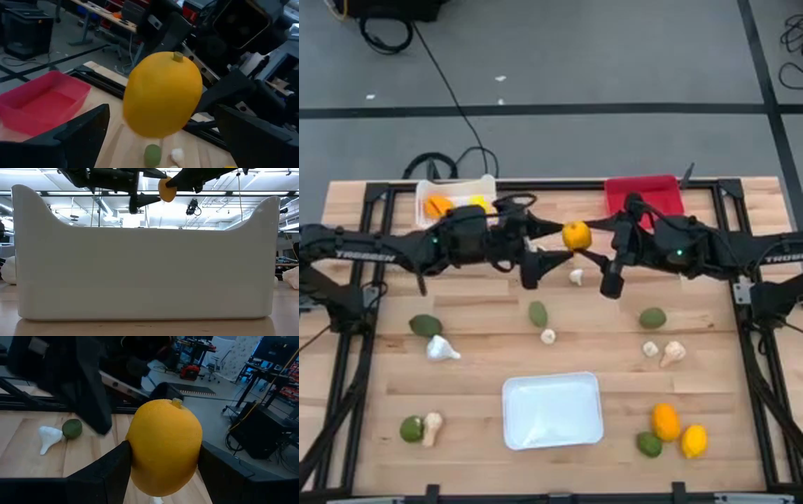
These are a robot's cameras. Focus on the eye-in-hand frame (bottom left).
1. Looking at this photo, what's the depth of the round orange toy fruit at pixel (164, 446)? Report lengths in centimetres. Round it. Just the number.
9
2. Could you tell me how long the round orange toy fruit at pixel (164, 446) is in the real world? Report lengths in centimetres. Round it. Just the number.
6
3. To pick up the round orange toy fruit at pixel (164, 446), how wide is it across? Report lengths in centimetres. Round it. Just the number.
4
